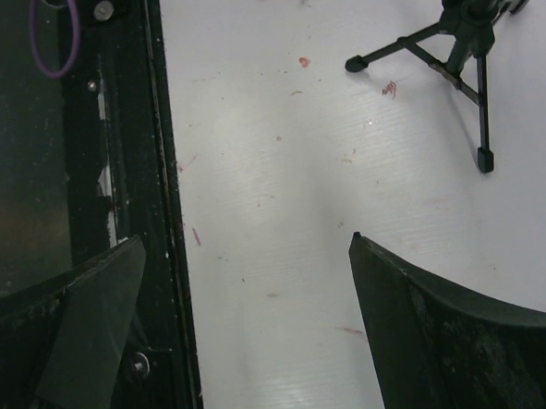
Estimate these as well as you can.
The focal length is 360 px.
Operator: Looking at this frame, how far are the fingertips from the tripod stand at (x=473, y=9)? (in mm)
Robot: 229 mm
